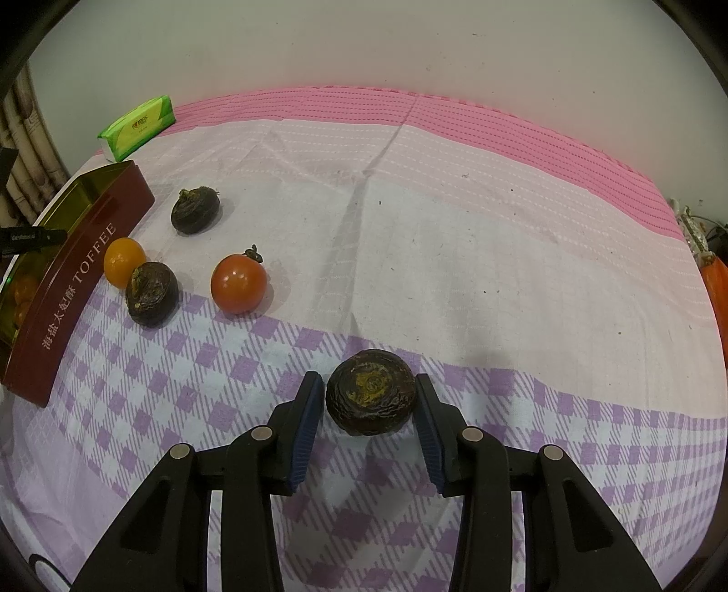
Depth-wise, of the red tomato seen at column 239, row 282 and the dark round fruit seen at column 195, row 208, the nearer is the red tomato.
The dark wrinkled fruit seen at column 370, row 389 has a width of thirty-five millimetres.
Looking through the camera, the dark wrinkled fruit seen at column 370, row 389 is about one hundred five millimetres away.
